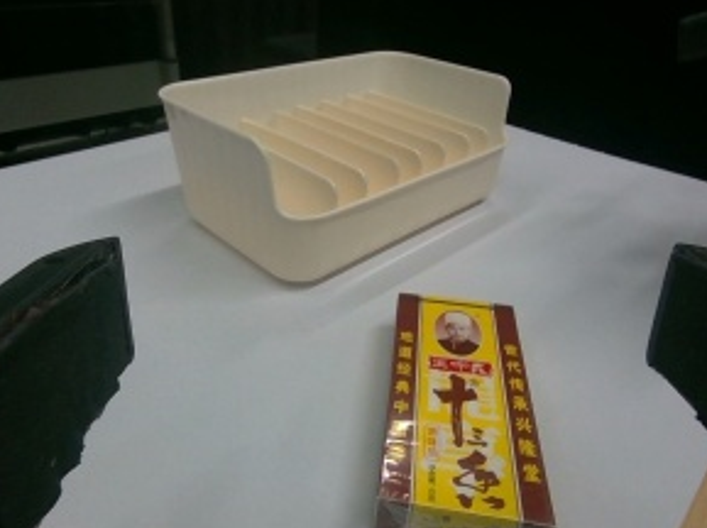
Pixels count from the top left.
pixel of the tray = column 226, row 169
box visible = True.
